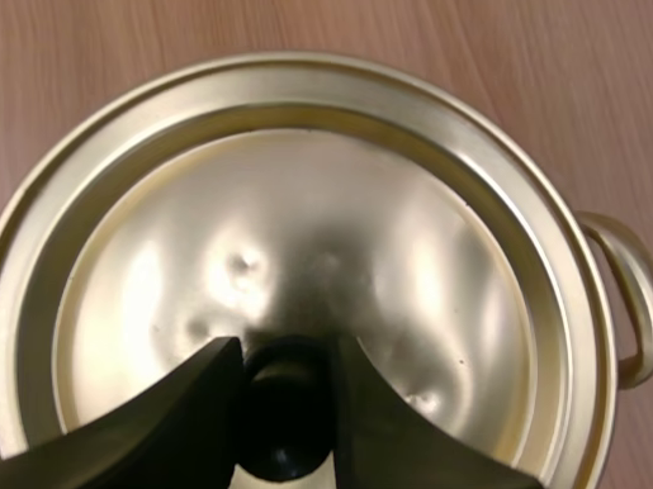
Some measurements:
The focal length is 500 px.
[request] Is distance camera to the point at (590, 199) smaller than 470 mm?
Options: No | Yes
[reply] Yes
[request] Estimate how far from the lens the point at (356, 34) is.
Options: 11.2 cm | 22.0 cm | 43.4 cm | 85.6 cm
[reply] 22.0 cm
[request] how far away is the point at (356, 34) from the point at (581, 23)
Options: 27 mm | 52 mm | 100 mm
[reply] 100 mm
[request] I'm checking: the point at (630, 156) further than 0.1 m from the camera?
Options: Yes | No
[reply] Yes
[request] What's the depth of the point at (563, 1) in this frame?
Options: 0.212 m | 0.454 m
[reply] 0.212 m
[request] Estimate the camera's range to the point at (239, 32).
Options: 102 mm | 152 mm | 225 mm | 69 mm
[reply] 225 mm
